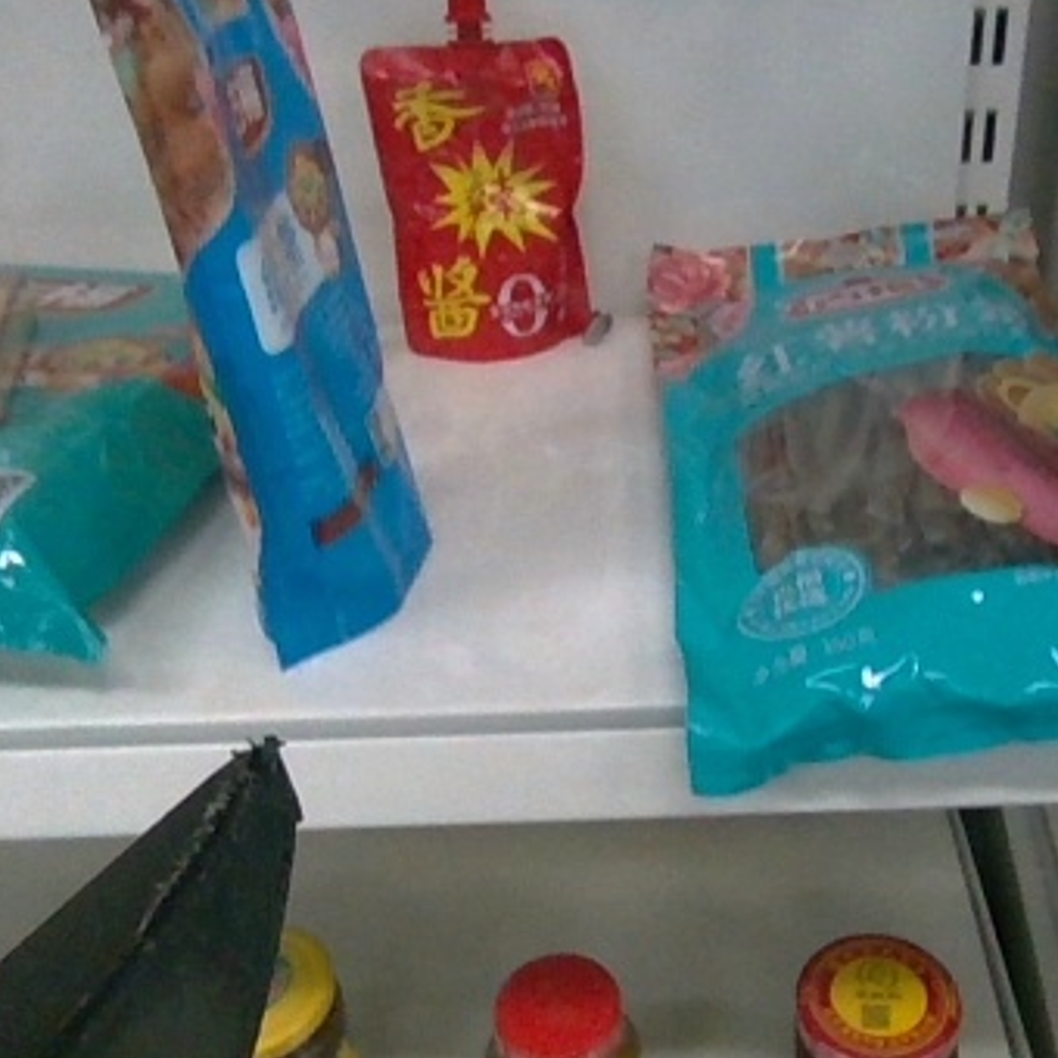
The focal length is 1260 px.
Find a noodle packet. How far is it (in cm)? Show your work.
Pixel: (477, 122)
Edges: (386, 186), (583, 153)
Size in the image = √((583 − 386)² + (186 − 153)²) = 200 px
Physical size ≈ 9.3 cm
Depth = focal length × physical size ÷ size in the image = 1260 × 9.3 ÷ 200 = 58.6 cm
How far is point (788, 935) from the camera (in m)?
0.693
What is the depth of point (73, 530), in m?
0.399
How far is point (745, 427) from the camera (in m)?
0.495
